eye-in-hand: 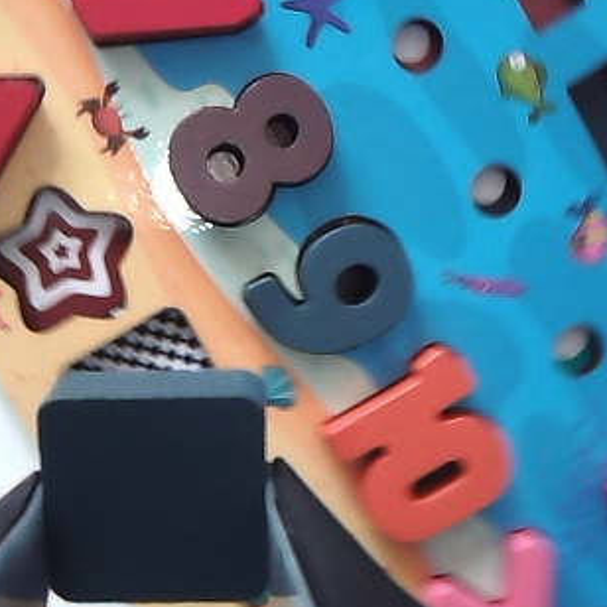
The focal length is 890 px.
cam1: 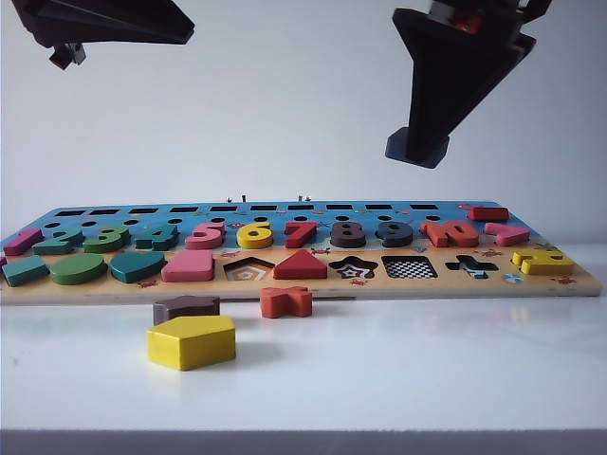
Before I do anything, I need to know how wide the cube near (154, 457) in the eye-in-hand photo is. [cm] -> 2.8 centimeters
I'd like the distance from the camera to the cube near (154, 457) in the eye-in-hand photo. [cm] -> 11.2 centimeters
